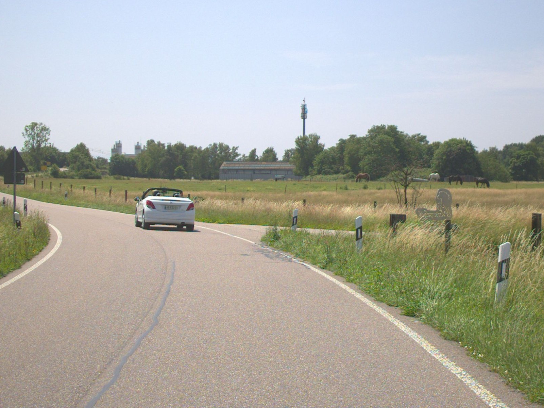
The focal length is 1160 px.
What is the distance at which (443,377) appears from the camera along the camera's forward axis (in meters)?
10.1

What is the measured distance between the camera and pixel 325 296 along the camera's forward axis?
18.1 metres

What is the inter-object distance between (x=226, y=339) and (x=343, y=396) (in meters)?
3.72

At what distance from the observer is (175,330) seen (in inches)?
522

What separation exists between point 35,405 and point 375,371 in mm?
3137

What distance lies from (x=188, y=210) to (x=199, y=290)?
18.8 meters

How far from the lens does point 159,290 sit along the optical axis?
18.6 m

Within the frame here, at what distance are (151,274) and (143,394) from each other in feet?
42.6

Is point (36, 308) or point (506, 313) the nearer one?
point (506, 313)

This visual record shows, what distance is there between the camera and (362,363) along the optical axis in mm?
10847

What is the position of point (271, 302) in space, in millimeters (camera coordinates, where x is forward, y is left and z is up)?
(16878, 10, -1417)

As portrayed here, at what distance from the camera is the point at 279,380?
9.82 m

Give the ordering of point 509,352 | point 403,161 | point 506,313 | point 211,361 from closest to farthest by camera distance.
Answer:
point 509,352, point 211,361, point 506,313, point 403,161

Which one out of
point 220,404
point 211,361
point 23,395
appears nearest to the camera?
point 220,404

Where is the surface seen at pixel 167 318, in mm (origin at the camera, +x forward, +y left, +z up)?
(14536, 1297, -1420)

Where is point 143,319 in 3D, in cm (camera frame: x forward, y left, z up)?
(1456, 160, -142)

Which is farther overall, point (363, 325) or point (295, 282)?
point (295, 282)

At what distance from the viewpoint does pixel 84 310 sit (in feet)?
51.9

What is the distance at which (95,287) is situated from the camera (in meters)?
19.6

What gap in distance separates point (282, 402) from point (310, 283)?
39.5 feet

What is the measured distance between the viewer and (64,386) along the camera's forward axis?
9730 millimetres

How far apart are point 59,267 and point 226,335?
42.5ft

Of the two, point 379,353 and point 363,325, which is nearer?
point 379,353
